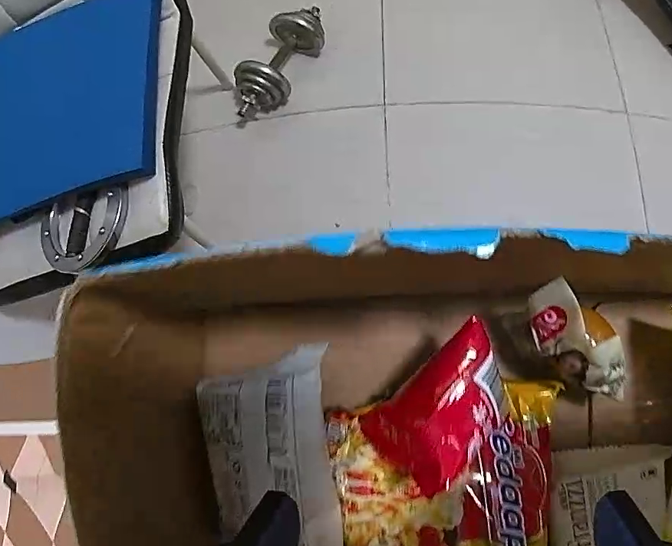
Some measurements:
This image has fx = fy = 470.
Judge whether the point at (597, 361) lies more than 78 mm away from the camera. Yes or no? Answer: yes
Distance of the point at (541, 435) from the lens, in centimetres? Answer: 18.1 cm
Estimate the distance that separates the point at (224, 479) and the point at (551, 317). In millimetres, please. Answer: 157 mm
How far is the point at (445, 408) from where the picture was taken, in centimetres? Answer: 17.0 cm
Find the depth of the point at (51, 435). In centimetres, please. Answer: 25.3 cm
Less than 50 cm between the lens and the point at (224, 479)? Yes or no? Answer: yes
